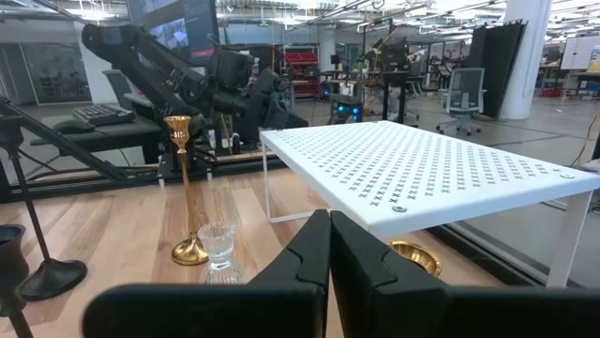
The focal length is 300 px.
Operator: I need to know: is pixel (x=535, y=175) over 10 cm from the camera? Answer yes or no.
Robot: Yes.
Operator: I need to know: is pixel (x=472, y=129) over 240 cm from the camera? Answer yes or no.
Robot: Yes.
Operator: I need to know: is pixel (x=126, y=234) over 100 cm from the camera? Answer yes or no.
Robot: No.
Operator: I need to know: is pixel (x=165, y=17) over 50 cm from the camera? Answer yes or no.
Robot: Yes.
